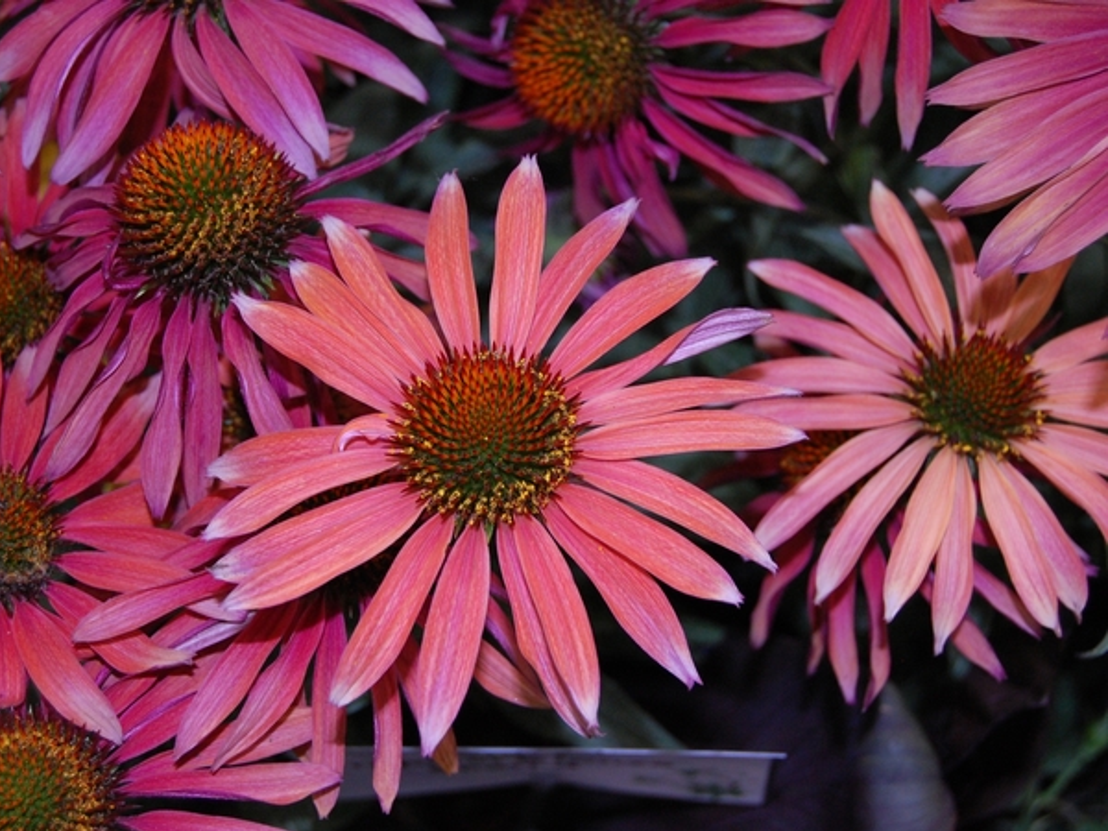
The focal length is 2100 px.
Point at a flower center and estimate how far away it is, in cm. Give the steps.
Location: (207, 211)
Edges: (117, 213), (298, 209)
Apparent size = √((298 − 117)² + (213 − 209)²) = 181 px
Actual size ≈ 3.2 cm
Depth = focal length × actual size ÷ apparent size = 2100 × 3.2 ÷ 181 = 37.1 cm
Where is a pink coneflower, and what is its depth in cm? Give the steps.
Location: (488, 458)
Edges: (228, 481), (793, 431)
Apparent size = √((793 − 228)² + (481 − 431)²) = 567 px
Actual size ≈ 9.6 cm
Depth = focal length × actual size ÷ apparent size = 2100 × 9.6 ÷ 567 = 35.6 cm
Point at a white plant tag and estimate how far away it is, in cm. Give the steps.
Location: (577, 772)
Edges: (348, 772), (769, 772)
Apparent size = 769 − 348 = 421 px
Actual size ≈ 7.9 cm
Depth = focal length × actual size ÷ apparent size = 2100 × 7.9 ÷ 421 = 39.4 cm
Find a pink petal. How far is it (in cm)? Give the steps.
Location: (453, 636)
Edges: (427, 754), (475, 529)
Apparent size = √((475 − 427)² + (754 − 529)²) = 230 px
Actual size ≈ 3.7 cm
Depth = focal length × actual size ÷ apparent size = 2100 × 3.7 ÷ 230 = 33.8 cm
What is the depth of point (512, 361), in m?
0.364
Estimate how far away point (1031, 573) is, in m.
0.382
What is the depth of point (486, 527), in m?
0.361
